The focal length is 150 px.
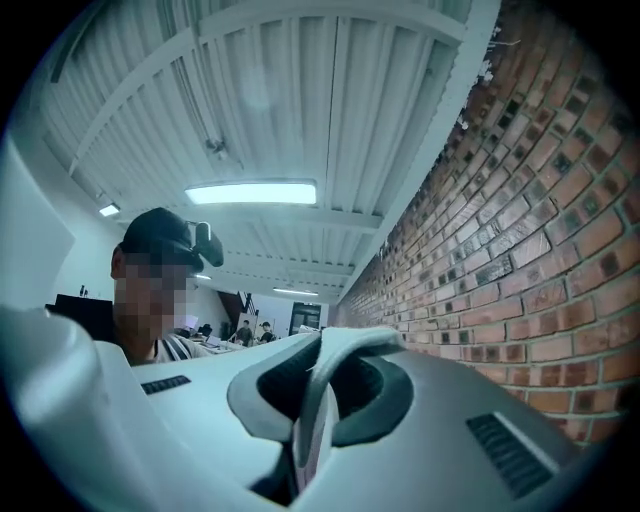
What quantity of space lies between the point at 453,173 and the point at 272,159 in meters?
1.301

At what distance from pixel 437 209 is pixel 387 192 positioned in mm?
841

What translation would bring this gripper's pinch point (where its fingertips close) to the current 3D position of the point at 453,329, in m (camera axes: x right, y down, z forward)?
(0.499, 0.218, 0.327)

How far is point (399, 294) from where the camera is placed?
92.7 centimetres

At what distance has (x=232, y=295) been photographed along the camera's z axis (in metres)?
5.921

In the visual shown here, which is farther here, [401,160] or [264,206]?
[264,206]

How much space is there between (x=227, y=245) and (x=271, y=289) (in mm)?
1930

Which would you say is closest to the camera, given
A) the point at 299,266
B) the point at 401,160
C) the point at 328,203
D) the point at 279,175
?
the point at 401,160

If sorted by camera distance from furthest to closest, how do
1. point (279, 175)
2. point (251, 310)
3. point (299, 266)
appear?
point (251, 310), point (299, 266), point (279, 175)

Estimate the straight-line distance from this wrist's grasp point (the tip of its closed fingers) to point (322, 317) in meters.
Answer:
5.402

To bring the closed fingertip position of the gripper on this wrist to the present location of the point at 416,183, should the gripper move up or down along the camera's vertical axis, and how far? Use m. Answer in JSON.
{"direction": "up", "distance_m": 0.511}

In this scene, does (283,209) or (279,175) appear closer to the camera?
(279,175)

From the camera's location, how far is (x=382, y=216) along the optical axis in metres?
1.637

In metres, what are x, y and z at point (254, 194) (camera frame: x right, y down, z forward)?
(-0.501, -0.463, 1.013)

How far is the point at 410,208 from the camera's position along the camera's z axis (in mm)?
873

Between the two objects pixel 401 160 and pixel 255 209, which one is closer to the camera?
pixel 401 160

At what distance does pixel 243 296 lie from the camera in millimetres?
6126

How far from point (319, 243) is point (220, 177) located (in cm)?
158.0

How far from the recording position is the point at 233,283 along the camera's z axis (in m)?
4.281

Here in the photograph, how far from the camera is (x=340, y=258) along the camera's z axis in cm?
271.0

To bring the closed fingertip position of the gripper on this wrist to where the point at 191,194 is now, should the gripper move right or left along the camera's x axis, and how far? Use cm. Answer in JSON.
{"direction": "left", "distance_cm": 112.4}

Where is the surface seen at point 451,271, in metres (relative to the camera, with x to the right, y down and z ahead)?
(0.516, 0.056, 0.500)

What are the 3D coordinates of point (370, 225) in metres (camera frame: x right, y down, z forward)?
(0.519, -0.347, 1.586)

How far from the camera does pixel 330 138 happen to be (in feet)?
3.168

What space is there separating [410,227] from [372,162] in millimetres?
655

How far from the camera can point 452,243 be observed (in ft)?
1.660

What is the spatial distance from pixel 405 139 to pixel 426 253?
0.878 m
